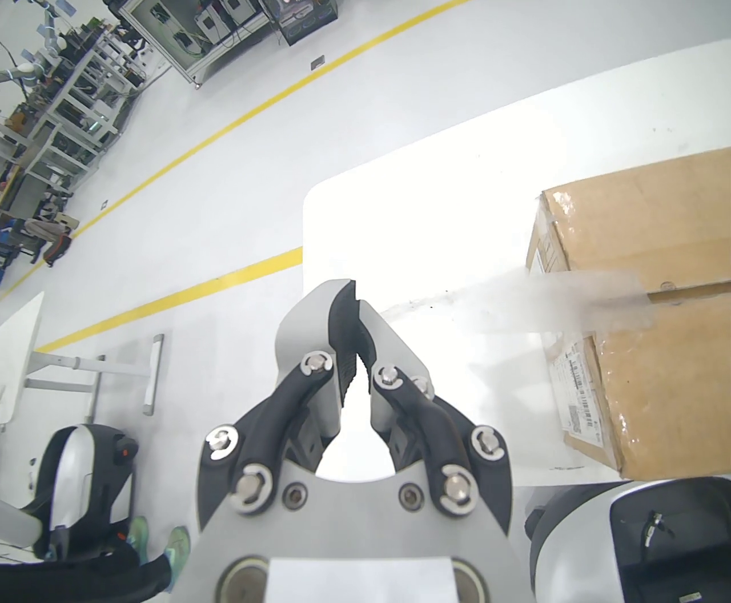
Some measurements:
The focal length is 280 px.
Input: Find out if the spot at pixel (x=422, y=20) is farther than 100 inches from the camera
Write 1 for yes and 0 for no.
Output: 0
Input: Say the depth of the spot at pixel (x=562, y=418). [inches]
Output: About 11.8 inches.
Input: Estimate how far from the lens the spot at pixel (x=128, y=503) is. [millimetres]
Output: Around 1277 millimetres.
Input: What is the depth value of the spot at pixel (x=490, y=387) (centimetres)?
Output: It's 35.9 centimetres away.
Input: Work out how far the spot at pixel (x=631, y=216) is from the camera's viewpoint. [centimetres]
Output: Depth: 20.7 centimetres.
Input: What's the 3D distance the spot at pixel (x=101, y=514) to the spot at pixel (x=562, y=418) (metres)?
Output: I get 1.855 metres.
